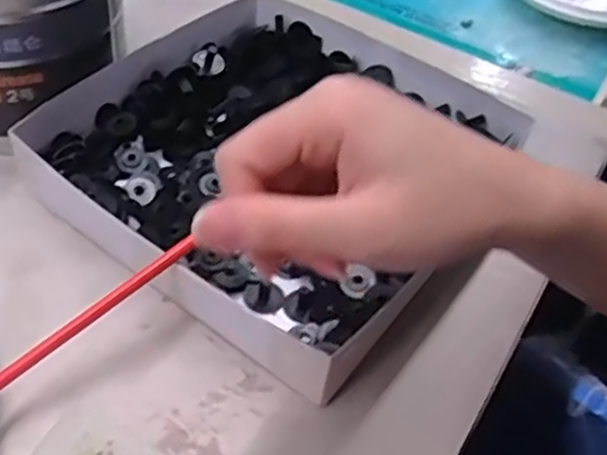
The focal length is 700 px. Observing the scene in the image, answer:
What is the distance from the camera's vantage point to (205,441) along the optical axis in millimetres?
293

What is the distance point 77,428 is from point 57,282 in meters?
0.096

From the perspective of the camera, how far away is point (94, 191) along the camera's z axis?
0.354 meters

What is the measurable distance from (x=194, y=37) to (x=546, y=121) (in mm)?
233

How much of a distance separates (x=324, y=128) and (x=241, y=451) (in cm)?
15.1

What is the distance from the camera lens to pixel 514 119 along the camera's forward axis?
0.400 metres

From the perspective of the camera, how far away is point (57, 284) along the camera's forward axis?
334 mm

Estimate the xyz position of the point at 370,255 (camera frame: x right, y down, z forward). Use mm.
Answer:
(19, 8, 209)

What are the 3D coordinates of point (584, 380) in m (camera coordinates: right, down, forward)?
(0.202, 0.110, 0.519)

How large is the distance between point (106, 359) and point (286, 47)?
238 millimetres

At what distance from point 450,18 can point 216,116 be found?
22.5 cm

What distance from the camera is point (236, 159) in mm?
218

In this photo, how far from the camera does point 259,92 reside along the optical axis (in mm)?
424

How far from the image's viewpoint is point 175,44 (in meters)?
0.434

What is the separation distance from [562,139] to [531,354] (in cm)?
16.0

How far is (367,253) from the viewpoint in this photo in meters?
0.209

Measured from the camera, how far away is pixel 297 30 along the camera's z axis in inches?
18.08

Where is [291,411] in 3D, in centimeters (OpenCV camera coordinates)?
(-0.6, 7.9, 30.5)
